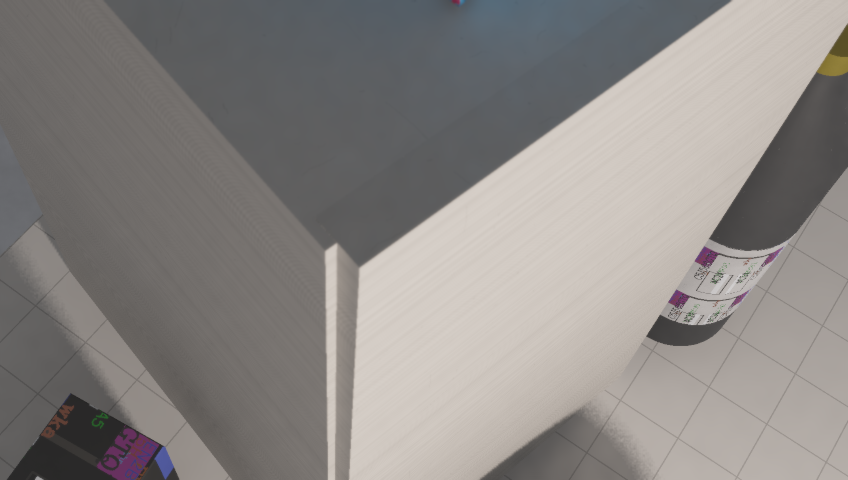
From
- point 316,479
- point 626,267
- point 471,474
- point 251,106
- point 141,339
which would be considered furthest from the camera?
point 141,339

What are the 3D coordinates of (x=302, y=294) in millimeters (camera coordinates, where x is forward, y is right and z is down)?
(317, -34, 15)

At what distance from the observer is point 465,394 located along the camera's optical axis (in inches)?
18.64

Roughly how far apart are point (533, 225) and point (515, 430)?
1.046ft

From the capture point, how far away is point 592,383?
72.9 centimetres

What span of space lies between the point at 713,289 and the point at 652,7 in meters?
0.45

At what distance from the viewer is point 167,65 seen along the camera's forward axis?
11.68 inches

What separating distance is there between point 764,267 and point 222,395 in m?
0.36

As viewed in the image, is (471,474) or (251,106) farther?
(471,474)

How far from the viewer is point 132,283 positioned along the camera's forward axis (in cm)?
58.5

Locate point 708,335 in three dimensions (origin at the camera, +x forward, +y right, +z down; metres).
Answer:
(0.813, 0.207, 0.069)

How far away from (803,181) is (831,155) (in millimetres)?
20

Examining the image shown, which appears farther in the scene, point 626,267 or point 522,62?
point 626,267

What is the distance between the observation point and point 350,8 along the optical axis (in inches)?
12.20

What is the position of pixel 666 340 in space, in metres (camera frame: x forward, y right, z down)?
(0.814, 0.176, 0.073)

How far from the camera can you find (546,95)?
0.986 ft

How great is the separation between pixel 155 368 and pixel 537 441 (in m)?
0.26

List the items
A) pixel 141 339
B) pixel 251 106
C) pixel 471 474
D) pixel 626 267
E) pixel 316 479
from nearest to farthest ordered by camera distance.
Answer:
pixel 251 106 → pixel 316 479 → pixel 626 267 → pixel 471 474 → pixel 141 339

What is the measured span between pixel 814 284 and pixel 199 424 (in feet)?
1.54

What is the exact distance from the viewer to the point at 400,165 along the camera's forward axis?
28.7 cm

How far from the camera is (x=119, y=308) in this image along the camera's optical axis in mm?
698

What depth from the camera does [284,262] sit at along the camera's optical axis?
0.31 m
